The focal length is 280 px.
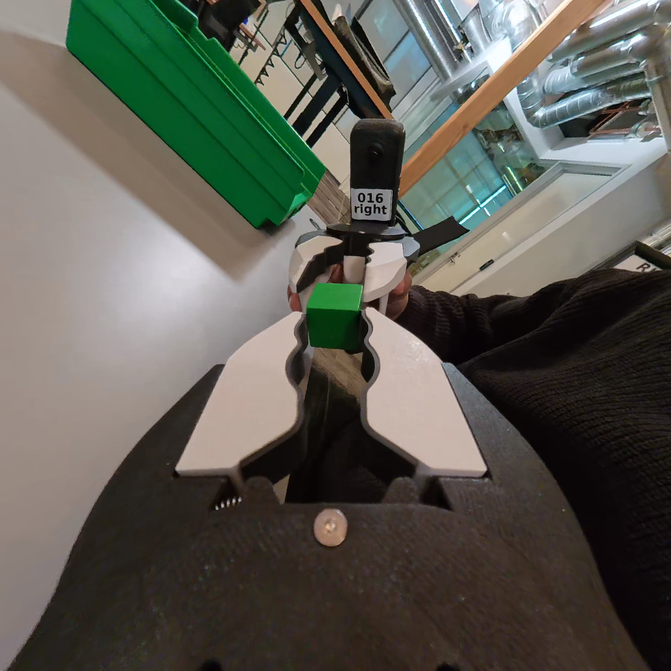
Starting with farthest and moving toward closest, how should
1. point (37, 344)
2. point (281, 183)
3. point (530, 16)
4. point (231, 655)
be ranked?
point (530, 16) → point (281, 183) → point (37, 344) → point (231, 655)

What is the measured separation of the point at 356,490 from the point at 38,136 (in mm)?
373

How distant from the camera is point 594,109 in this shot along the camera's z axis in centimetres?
262.2

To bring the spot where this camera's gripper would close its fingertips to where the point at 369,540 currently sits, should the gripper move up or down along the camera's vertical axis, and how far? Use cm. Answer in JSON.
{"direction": "down", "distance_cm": 4.5}

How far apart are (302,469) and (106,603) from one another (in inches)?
9.47

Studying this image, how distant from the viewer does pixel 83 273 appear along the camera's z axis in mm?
175

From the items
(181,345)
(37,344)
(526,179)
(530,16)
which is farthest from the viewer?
(526,179)

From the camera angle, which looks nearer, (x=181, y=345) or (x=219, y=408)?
(x=219, y=408)

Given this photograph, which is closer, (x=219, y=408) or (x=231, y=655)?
(x=231, y=655)

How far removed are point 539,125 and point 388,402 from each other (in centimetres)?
459.0

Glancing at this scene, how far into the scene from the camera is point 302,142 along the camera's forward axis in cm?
49.2

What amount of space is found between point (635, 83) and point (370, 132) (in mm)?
3537

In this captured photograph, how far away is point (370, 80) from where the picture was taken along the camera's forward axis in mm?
1387

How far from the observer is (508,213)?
3.567 m

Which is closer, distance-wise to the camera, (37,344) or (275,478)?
(275,478)

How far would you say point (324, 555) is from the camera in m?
0.046

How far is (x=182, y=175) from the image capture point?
0.332 meters

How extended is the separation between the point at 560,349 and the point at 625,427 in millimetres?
119

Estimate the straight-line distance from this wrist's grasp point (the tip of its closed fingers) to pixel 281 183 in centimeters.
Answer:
28.2

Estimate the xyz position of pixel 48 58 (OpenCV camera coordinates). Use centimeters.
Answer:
(-28.0, -27.0, 27.5)

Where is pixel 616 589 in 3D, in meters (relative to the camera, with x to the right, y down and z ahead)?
(0.153, 0.138, 0.153)

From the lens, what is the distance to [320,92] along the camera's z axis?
145.8cm

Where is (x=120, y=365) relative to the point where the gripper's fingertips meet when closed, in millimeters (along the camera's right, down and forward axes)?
(-120, 27, 15)

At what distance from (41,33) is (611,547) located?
2.127 ft

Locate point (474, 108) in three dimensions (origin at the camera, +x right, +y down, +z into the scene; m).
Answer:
(1.134, -1.858, 2.304)

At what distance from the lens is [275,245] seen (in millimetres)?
408

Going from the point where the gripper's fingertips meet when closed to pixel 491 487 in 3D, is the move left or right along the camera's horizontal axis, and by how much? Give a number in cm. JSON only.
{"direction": "right", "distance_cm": 3.4}
